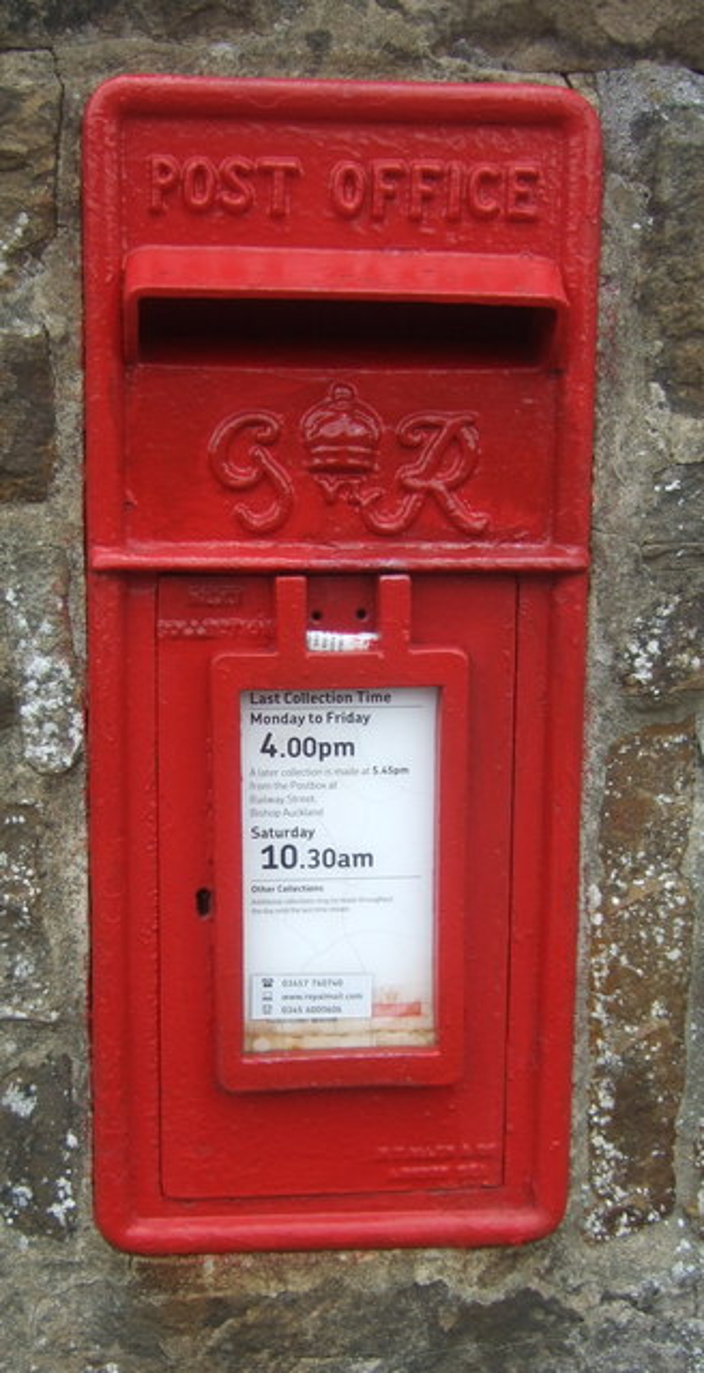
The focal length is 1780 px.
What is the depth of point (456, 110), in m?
0.773
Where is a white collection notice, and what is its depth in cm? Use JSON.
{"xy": [340, 867], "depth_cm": 82.0}
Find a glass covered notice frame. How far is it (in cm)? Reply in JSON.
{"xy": [340, 857], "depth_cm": 82.0}
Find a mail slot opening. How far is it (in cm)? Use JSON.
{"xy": [344, 331], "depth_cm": 77.9}
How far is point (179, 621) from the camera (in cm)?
79.2
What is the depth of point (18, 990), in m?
0.845
